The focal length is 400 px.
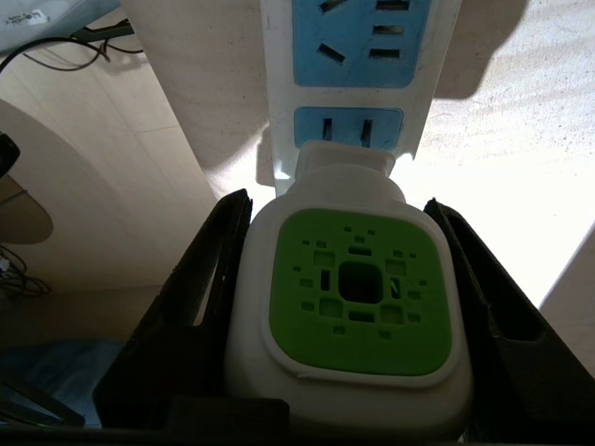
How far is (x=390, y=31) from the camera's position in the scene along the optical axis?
10.8cm

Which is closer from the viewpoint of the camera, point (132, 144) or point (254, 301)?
point (254, 301)

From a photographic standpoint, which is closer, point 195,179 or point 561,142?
point 561,142

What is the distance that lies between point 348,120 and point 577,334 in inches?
13.06

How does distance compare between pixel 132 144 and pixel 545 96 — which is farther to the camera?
pixel 132 144

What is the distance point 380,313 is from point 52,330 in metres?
2.34

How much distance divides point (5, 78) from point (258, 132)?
121.8 centimetres

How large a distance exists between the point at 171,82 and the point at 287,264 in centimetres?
11.9

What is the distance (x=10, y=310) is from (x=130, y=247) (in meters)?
0.95

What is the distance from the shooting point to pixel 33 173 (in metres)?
1.41

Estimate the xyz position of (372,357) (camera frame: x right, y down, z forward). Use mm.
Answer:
(14, 25, 76)

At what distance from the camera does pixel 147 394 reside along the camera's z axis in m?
0.07

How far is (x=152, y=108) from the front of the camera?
113.7cm

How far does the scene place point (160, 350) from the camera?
7.7 centimetres

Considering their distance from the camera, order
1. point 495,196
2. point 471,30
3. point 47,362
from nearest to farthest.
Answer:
point 471,30, point 495,196, point 47,362

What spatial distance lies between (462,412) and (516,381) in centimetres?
1.2

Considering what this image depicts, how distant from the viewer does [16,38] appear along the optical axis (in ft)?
2.40

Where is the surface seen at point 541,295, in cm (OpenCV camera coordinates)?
(17.7, 5.2, 28.8)

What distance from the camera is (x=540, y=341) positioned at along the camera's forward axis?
0.262ft

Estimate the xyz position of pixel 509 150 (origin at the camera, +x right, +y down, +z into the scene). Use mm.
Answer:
(97, -33, 182)

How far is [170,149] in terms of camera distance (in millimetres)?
1258

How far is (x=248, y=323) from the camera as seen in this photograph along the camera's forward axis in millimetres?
81

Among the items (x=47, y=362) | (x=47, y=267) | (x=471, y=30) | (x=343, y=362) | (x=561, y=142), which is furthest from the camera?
(x=47, y=267)
